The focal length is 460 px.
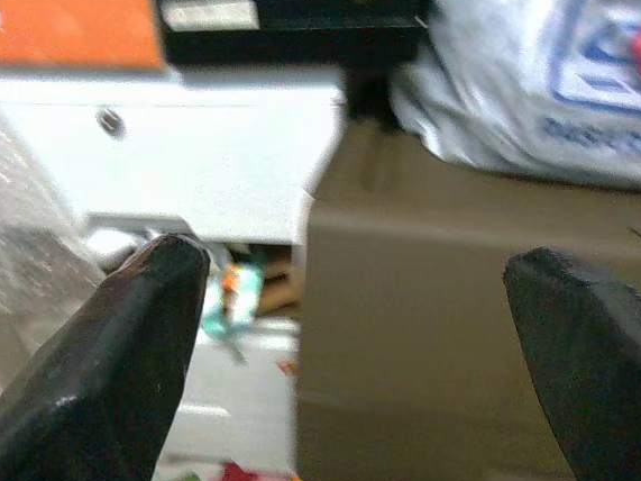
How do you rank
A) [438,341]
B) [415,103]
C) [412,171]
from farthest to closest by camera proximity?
[415,103] > [412,171] > [438,341]

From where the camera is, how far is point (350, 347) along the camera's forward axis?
282 mm

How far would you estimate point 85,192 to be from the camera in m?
0.458

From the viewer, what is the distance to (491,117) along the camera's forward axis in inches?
13.56

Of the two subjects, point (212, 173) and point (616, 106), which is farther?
point (212, 173)

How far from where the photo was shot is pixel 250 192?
45.4 cm

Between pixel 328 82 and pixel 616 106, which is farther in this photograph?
pixel 328 82

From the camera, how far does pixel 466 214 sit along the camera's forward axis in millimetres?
276

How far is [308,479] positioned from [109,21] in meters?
0.383

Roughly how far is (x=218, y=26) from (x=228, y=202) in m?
0.167

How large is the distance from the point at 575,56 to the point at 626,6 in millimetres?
39

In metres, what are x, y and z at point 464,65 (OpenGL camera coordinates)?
(0.114, 0.138, -0.361)

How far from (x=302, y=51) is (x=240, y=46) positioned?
0.050m

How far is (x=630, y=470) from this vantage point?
0.064 metres

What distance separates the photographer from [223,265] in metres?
0.526

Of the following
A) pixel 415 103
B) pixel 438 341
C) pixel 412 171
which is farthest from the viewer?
pixel 415 103

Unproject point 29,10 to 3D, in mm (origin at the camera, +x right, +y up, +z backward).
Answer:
(-234, 185, -367)

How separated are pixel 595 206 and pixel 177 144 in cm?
35.1

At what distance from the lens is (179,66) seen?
0.379 meters

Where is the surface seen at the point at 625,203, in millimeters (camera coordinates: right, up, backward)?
(215, 26, -320)

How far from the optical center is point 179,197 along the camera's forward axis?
1.517ft

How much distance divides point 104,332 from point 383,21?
1.116ft

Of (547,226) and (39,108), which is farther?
(39,108)
